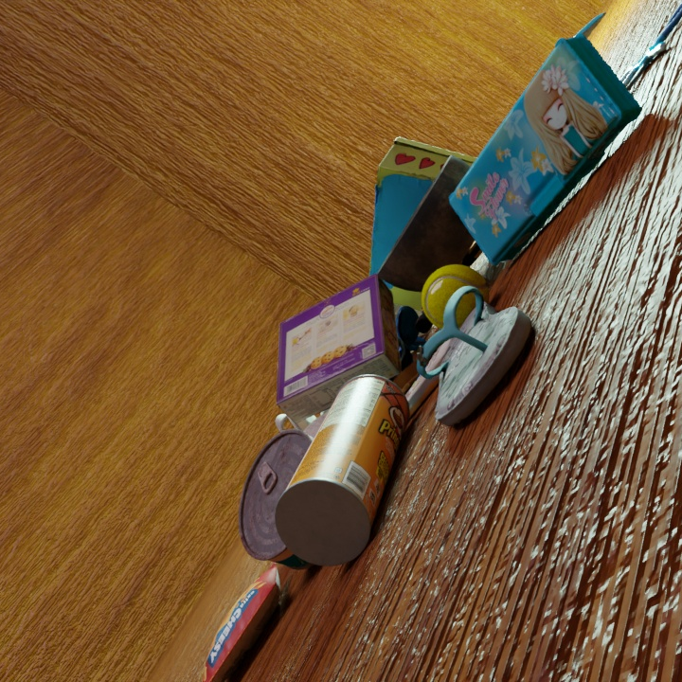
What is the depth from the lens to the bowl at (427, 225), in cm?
99.6
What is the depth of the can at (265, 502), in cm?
85.2
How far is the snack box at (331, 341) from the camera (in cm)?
101.0
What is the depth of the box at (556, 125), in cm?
83.0
